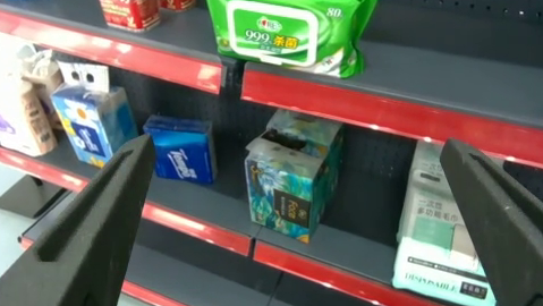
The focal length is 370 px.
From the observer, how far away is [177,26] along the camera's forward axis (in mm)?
577

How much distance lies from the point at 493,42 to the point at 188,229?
2.146ft

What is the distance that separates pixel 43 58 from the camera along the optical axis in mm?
888

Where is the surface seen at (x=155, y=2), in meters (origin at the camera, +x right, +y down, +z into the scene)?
(-0.173, -0.225, 0.569)

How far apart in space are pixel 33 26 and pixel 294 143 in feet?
1.568

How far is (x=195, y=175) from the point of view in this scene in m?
0.862

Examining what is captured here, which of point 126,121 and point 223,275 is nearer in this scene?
point 126,121

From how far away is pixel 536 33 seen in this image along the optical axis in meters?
0.571

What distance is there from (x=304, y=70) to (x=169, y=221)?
500 mm

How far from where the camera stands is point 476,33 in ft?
1.881

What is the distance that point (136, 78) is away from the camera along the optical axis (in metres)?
0.987

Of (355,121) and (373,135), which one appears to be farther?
(373,135)

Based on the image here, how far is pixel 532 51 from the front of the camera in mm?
528

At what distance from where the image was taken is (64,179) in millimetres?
918

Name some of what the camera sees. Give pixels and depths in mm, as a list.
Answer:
- teal box (294, 178): 647 mm
- blue box (183, 147): 806 mm
- white pouch (443, 228): 679 mm

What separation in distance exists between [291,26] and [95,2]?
40.9cm

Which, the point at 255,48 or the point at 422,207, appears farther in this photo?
the point at 422,207

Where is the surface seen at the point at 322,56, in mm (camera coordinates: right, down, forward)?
(62, -117, 459)
